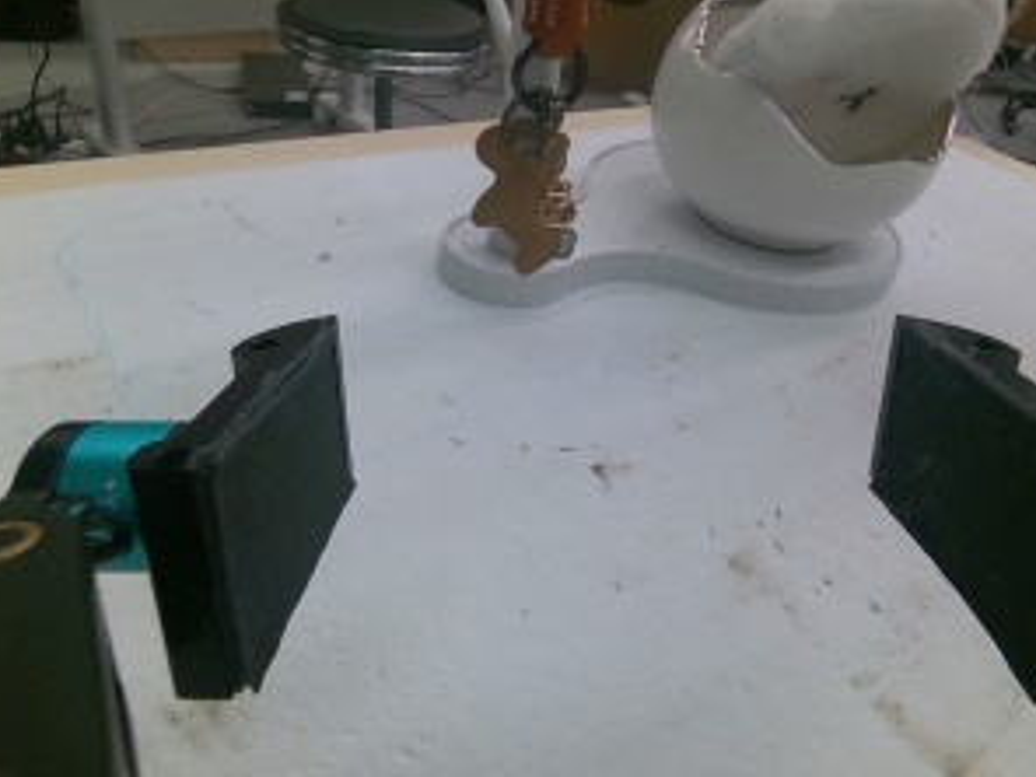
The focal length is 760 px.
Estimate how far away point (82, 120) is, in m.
1.724
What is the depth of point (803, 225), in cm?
33.5
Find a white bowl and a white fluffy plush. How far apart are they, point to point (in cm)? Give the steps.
White bowl: pixel (789, 201), depth ≈ 32.5 cm
White fluffy plush: pixel (873, 33), depth ≈ 29.0 cm
Difference in the image plane ≈ 6.2 cm
Depth difference = 32.5 − 29.0 = 3.5 cm
Distance = √(difference in the image plane² + depth difference²) = √(6.2² + 3.5²) = 7.1 cm
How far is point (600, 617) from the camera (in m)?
0.200
